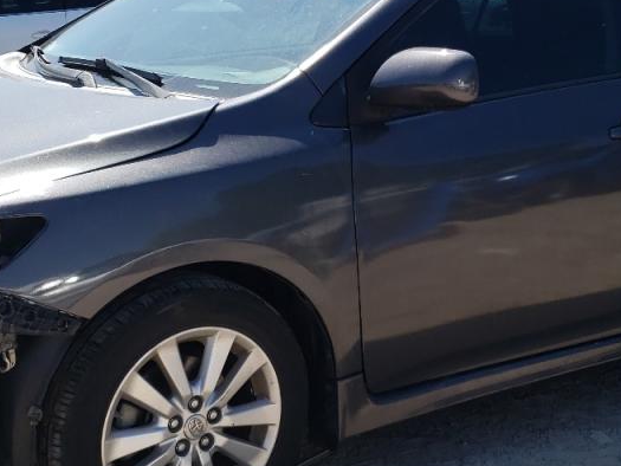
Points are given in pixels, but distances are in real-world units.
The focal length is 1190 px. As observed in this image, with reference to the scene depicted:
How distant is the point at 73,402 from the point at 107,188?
0.56m

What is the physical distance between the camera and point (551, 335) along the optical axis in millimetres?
4045

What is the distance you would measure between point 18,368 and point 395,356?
1.17 m

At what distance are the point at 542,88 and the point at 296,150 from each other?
1.02 metres

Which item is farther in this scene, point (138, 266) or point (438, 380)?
point (438, 380)

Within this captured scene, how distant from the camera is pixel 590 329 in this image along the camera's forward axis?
13.6 ft

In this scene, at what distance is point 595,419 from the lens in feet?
14.9

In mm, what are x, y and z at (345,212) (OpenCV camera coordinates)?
(104, -60, 3487)

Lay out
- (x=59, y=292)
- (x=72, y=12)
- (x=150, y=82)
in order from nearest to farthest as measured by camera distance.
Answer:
(x=59, y=292) → (x=150, y=82) → (x=72, y=12)

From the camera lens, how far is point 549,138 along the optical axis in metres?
3.91

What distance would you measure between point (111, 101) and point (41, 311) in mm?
834

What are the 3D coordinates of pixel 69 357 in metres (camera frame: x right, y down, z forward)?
(-0.63, 0.32, 3.11)

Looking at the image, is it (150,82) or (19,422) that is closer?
(19,422)

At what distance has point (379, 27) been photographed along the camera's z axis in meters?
3.66

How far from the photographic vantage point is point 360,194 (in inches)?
138

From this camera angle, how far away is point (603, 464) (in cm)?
413

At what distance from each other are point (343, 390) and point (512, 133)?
1.01 meters

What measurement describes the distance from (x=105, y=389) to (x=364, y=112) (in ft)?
3.68

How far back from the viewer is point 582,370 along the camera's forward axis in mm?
4499

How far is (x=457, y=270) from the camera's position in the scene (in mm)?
3723

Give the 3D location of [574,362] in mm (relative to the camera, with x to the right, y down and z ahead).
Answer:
(916, 450, 4122)

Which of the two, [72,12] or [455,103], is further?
[72,12]

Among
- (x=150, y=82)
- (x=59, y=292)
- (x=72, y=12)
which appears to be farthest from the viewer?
(x=72, y=12)
